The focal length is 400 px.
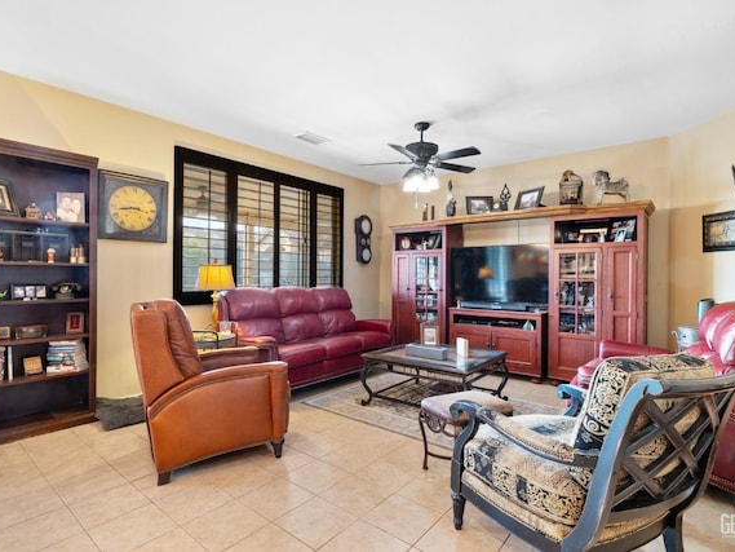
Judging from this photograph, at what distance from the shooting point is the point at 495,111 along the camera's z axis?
3.84m

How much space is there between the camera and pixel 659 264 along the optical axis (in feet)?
14.8

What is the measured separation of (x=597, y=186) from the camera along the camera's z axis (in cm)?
465

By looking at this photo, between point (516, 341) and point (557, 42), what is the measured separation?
3288 millimetres

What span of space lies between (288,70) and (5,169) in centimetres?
238

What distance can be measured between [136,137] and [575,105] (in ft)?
13.6

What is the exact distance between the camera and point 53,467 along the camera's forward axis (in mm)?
2510

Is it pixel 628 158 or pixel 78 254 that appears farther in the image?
pixel 628 158

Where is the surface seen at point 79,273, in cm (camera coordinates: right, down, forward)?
(-250, -2, 340)

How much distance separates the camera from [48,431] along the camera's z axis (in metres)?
3.01

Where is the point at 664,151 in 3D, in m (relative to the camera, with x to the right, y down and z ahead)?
(3.29, -1.38, 4.52)

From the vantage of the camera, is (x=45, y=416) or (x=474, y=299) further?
(x=474, y=299)

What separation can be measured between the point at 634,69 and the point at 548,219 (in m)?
2.16

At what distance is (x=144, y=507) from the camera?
2.11 m

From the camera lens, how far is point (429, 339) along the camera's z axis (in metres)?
3.97

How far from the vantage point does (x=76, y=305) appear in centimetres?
343

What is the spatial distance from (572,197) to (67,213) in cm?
512

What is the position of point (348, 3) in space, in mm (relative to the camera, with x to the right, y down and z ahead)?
(-116, -1594, 2334)

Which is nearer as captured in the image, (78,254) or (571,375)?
(78,254)

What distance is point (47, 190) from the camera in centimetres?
331

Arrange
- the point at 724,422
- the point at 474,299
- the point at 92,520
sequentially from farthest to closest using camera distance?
the point at 474,299
the point at 92,520
the point at 724,422

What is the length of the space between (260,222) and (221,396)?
118 inches

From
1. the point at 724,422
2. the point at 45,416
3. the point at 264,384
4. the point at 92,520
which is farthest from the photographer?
the point at 45,416
